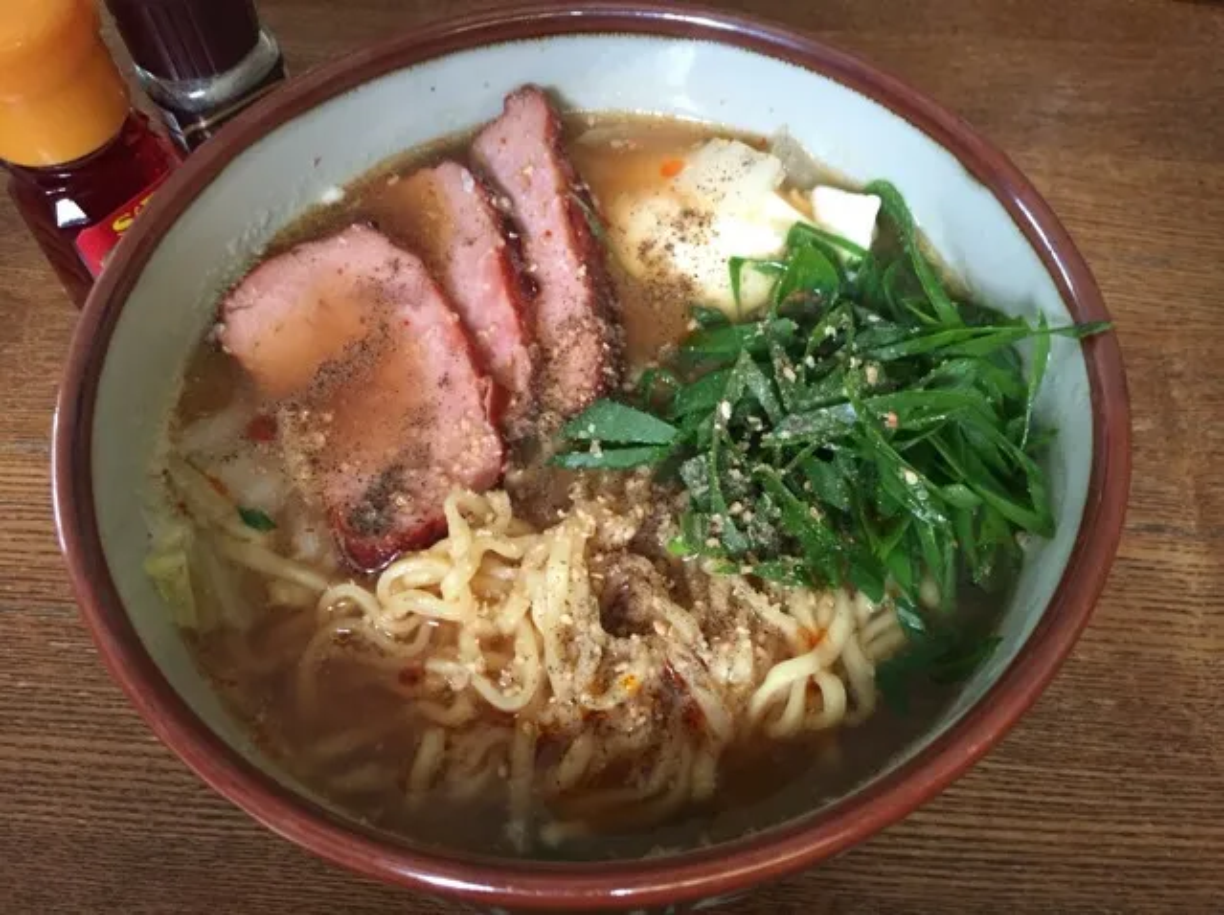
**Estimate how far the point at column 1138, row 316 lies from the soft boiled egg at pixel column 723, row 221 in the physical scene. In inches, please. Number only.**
3

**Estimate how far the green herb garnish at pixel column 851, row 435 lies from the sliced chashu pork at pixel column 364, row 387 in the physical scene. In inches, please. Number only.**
3

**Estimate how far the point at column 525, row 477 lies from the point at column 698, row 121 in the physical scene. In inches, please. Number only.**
3

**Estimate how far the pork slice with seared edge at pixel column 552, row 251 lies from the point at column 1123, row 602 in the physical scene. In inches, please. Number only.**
5

